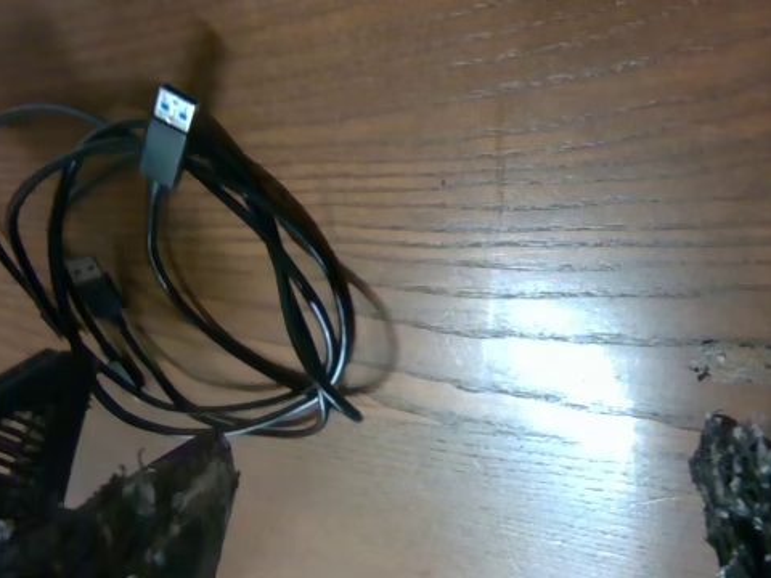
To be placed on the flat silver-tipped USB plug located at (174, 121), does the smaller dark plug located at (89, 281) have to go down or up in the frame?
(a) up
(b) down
a
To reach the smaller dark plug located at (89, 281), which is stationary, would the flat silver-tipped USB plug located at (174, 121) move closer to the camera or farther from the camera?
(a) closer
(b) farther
b
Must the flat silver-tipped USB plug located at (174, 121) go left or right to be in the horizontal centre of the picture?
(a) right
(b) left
a
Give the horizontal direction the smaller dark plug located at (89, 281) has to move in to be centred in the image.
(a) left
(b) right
b
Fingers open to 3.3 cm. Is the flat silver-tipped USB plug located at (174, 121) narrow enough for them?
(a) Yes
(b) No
a
